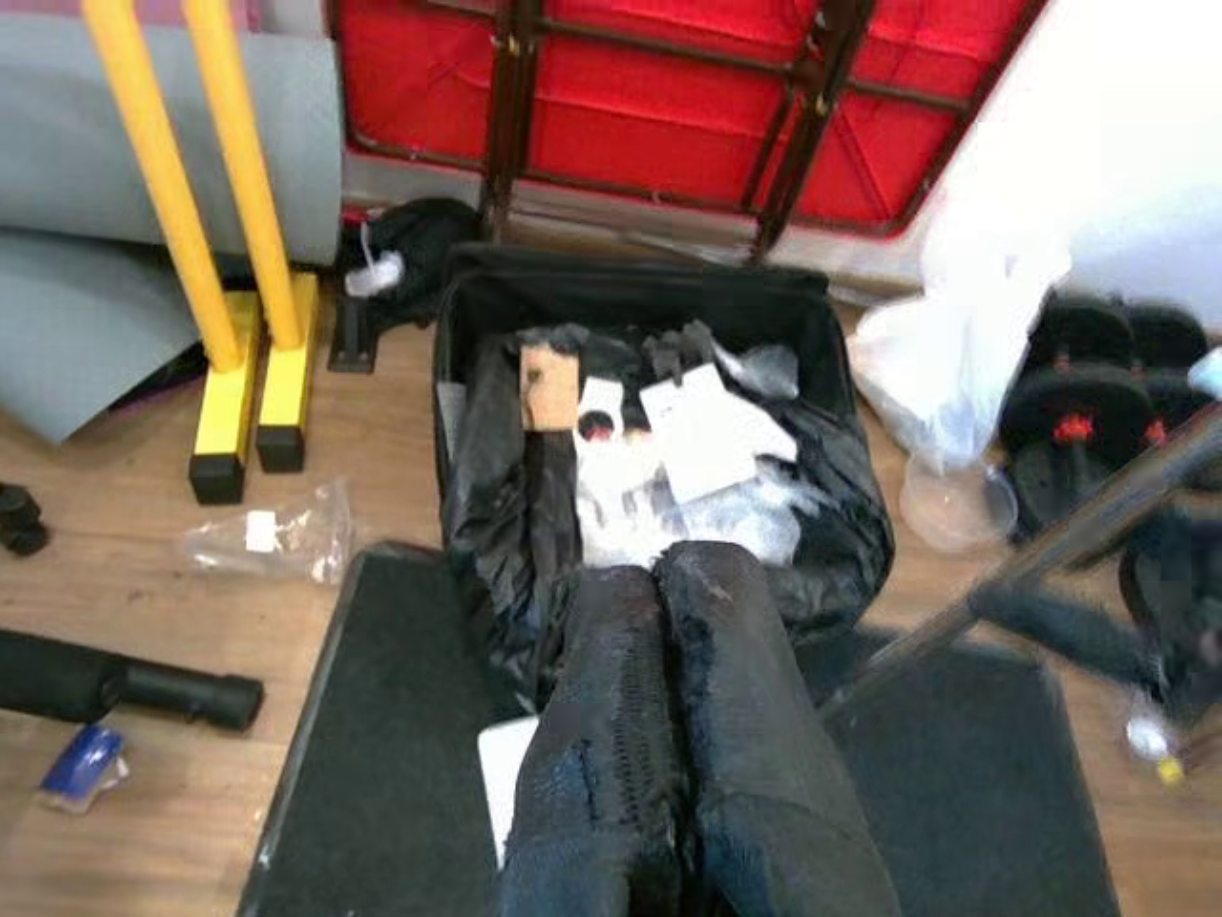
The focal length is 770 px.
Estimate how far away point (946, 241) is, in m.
1.168
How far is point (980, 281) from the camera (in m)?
1.130
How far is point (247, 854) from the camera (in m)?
0.745
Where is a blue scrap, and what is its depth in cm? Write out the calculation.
Location: (75, 759)
Endpoints: (65, 748), (107, 790)
Apparent span = √((107 - 65)² + (790 - 748)²) = 59 px
Physical span ≈ 5.9 cm
Distance from the camera = focal length · physical span / apparent span = 770 · 5.9 / 59 = 77.0 cm
